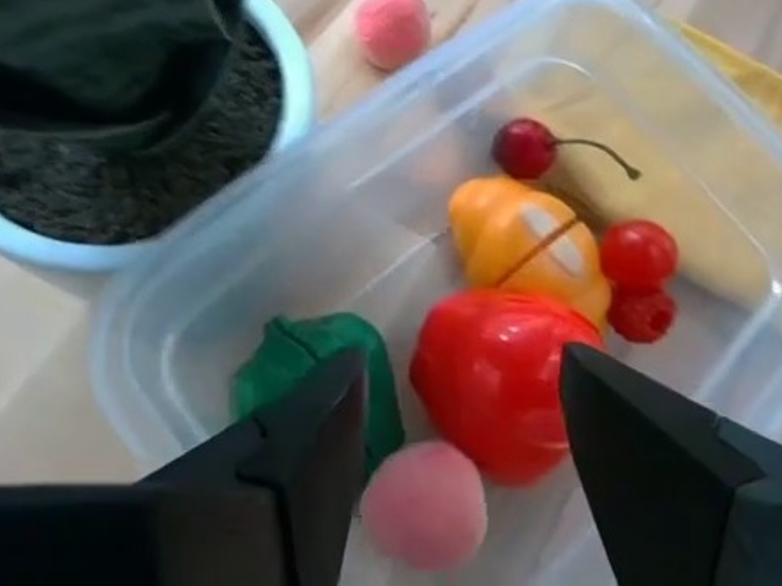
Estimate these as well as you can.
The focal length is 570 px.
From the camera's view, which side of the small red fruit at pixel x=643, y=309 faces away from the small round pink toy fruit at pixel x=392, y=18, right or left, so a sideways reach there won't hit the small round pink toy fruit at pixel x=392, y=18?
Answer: right
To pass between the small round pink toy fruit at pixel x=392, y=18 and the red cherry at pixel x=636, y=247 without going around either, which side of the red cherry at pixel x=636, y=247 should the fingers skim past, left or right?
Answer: left
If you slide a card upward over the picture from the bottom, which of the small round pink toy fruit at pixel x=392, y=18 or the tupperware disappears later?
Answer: the small round pink toy fruit
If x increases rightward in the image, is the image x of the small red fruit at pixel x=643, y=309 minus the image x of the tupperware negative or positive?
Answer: positive
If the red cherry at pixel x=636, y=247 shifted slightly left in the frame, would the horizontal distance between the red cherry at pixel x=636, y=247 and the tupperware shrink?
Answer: yes
